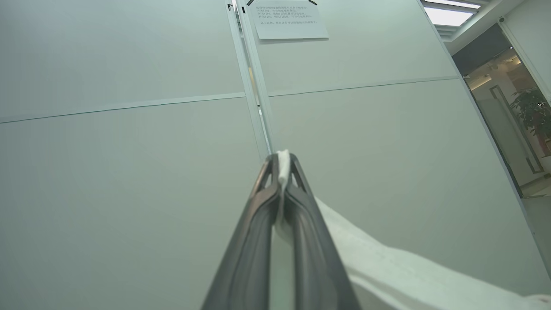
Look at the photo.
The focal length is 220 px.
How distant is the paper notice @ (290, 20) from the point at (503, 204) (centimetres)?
Around 100.0 centimetres.
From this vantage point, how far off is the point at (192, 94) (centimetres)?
Around 62.6 centimetres.
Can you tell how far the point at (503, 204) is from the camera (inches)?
Around 28.9 inches.
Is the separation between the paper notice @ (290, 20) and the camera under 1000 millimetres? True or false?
True.
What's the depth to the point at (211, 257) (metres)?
Around 0.539 metres.
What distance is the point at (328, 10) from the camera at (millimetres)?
Around 786 millimetres.
